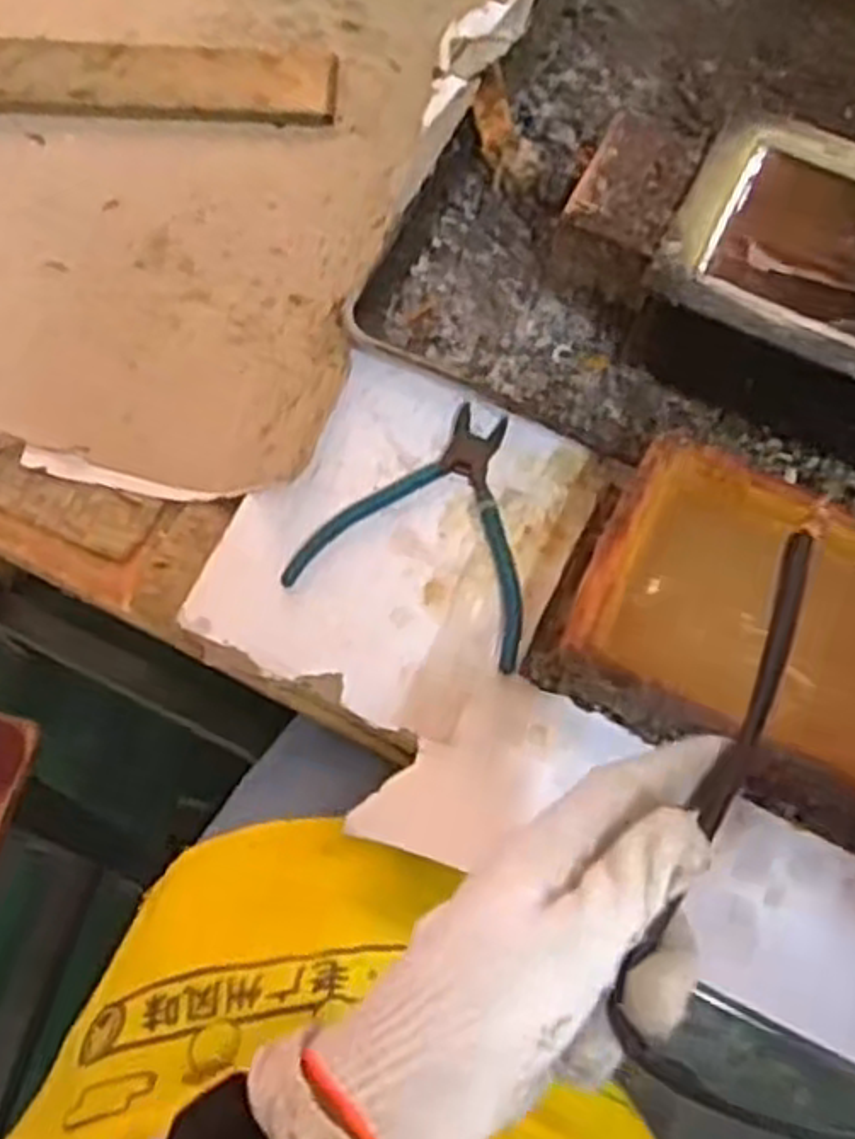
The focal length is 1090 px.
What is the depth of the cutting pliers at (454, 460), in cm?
58.4
